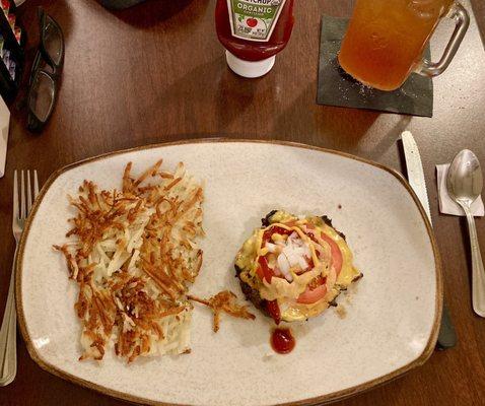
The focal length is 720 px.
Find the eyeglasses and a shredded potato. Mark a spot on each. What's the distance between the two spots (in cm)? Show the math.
Eyeglasses: pixel (45, 72), depth: about 80.1 cm
Shredded potato: pixel (135, 262), depth: about 70.6 cm
Difference in the image plane: about 23.4 cm
Depth difference = 80.1 - 70.6 = 9.5 cm
Straight-line distance = sqrt(difference in the image plane^2 + depth difference^2) = sqrt(23.4^2 + 9.5^2) = 25.3 cm
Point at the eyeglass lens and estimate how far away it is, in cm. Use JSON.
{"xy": [42, 95], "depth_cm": 79.7}
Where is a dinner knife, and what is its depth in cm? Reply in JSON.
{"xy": [423, 198], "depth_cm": 75.0}
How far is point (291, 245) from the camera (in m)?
0.685
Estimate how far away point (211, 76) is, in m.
0.826
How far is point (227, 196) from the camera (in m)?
0.750
